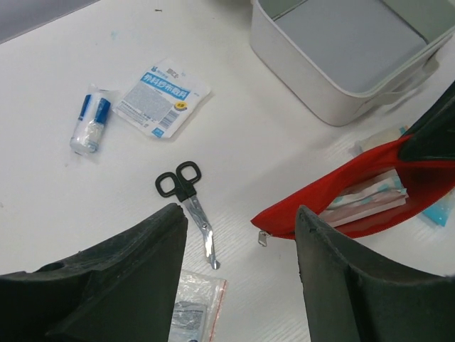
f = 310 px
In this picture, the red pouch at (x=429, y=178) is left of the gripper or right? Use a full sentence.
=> To line up with the red pouch at (x=429, y=178), the gripper must shift right.
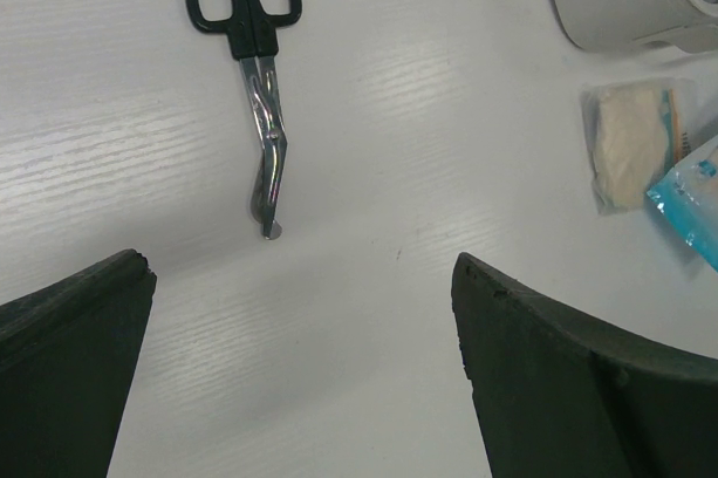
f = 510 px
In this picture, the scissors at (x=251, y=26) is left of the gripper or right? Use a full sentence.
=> To line up with the scissors at (x=251, y=26), the gripper must shift left.
